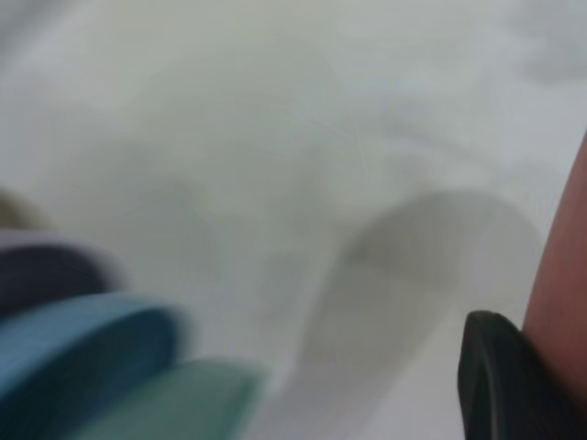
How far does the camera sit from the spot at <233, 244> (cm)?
33.7 cm.
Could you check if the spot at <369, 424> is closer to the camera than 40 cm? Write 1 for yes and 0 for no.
1
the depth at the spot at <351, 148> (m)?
0.367 m.
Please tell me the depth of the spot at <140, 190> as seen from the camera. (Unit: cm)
34.0 cm.
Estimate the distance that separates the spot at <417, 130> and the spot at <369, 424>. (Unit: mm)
191 mm.
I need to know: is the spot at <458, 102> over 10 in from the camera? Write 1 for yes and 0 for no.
1
